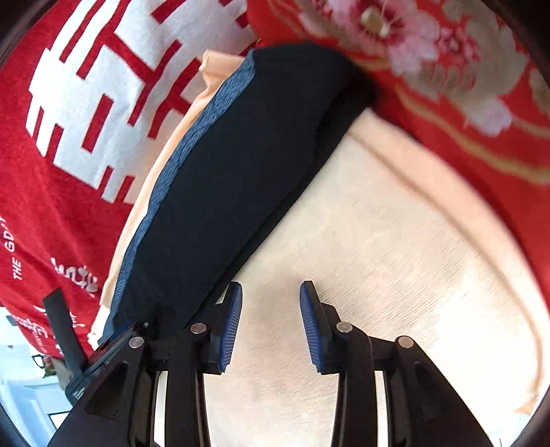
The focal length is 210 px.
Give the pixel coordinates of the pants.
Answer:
(234, 178)

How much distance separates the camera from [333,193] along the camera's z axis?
14.8cm

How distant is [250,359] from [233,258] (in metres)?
0.094

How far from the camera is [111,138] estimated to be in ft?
0.682

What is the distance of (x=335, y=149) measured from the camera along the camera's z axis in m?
0.151

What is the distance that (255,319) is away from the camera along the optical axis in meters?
0.170

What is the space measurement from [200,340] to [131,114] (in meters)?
0.280

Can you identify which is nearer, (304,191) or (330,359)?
(330,359)

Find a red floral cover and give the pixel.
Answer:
[447, 69]

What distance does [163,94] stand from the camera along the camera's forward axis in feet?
0.664

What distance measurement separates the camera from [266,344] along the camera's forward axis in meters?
0.162

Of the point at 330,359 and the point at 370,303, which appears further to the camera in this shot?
the point at 370,303

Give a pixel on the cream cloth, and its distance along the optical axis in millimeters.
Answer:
(396,247), 123 millimeters

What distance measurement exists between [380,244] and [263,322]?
0.110 meters

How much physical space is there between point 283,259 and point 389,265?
0.080 metres

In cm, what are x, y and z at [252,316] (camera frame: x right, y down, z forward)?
(-1.4, 7.0, 17.2)

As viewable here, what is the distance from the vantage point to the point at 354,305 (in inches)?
5.20

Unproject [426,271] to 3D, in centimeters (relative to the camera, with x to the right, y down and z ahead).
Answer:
(10.3, 2.4, 11.0)

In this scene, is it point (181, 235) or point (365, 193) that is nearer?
point (365, 193)

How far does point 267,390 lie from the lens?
6.10 inches
